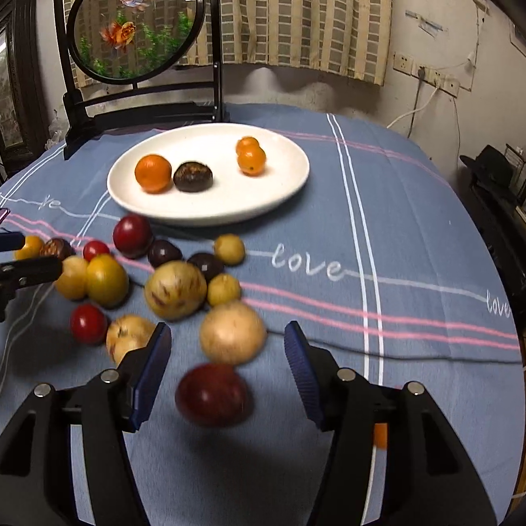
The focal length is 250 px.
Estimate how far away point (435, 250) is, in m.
0.205
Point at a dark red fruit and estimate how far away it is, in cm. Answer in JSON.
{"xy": [213, 395], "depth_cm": 11.9}
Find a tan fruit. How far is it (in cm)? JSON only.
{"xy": [232, 333], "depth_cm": 14.9}
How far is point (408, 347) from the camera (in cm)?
15.0
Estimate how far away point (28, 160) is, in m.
1.091
